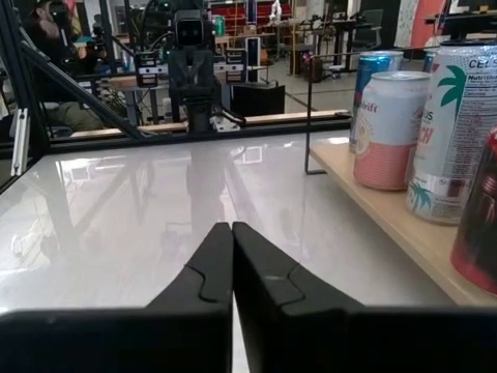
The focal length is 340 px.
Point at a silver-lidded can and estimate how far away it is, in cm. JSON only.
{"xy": [479, 63], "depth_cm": 24.6}
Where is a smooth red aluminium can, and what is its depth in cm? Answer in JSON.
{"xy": [491, 257], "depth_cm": 21.3}
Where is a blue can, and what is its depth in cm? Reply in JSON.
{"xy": [378, 61], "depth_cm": 41.8}
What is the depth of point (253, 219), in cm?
41.6
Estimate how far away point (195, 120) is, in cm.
72.8
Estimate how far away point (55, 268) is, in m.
0.354
